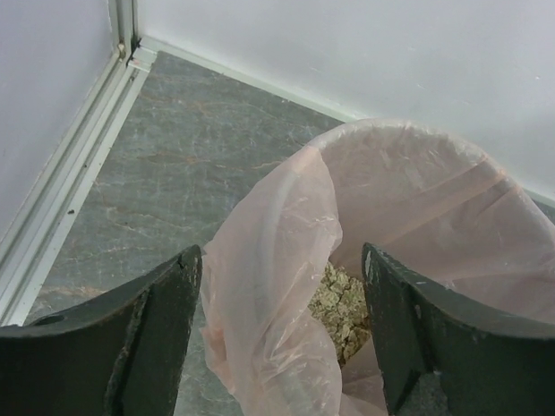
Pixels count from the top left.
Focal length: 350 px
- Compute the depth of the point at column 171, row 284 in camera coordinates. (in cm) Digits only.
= 11.4
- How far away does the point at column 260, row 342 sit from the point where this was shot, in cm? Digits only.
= 16.0
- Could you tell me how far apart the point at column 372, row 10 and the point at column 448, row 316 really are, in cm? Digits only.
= 51.1
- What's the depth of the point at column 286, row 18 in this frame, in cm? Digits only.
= 51.1
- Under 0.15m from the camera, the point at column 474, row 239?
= No
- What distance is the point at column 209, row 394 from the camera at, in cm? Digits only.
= 38.6
